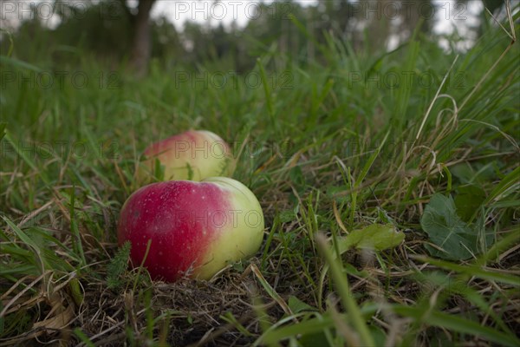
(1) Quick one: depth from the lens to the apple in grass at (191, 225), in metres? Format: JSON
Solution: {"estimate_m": 0.284}
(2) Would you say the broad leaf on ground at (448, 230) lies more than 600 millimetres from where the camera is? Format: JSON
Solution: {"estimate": false}
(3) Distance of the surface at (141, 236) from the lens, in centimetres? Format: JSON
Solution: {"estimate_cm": 28.7}
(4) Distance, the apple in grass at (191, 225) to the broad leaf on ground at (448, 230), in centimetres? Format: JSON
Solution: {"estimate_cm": 14.5}
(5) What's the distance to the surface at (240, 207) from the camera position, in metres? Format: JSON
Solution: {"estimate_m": 0.299}
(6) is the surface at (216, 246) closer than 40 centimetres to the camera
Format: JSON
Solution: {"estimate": true}
